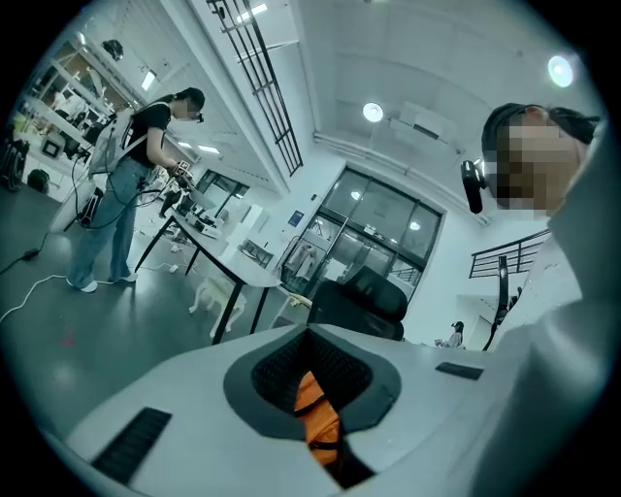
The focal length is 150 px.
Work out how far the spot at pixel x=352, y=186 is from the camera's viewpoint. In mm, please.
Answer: Depth: 3924mm.
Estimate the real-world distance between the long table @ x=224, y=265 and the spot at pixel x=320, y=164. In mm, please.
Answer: About 4072mm apart.
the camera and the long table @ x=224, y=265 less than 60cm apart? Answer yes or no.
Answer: No
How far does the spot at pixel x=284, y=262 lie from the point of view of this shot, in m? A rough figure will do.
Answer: Maybe 3.54m.
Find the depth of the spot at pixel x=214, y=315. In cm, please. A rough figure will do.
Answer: Somewhere near 120cm.
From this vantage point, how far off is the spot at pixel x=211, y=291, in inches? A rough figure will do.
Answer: Estimated at 40in.
